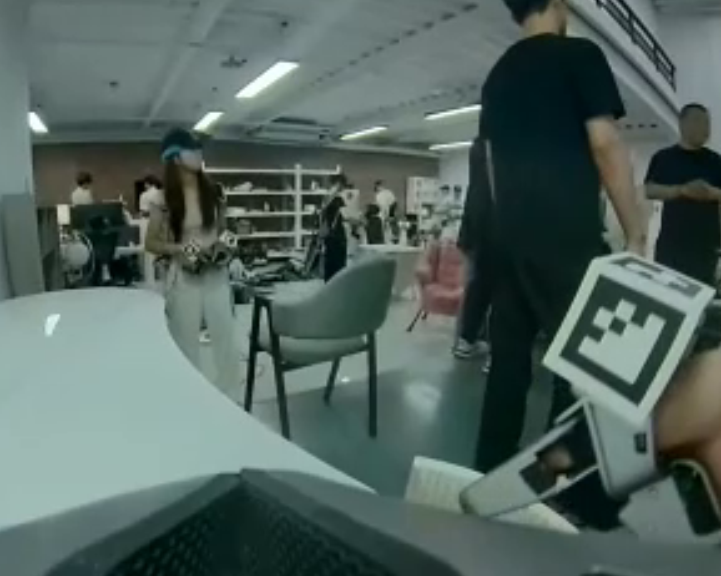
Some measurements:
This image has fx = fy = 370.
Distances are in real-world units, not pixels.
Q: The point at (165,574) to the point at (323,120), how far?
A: My estimate is 5.32 m.
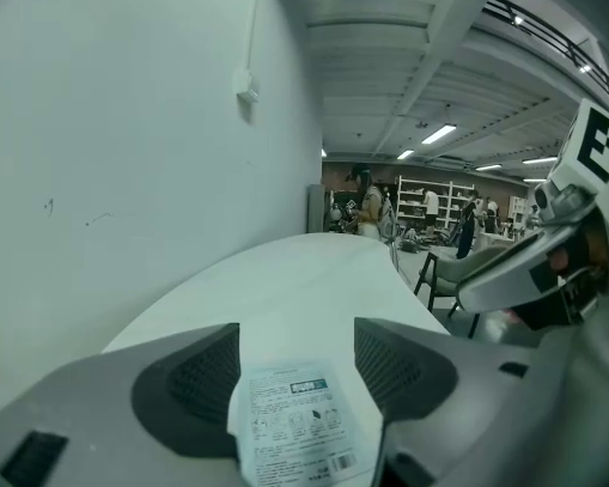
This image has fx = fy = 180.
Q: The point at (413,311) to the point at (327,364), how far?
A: My estimate is 0.22 m.
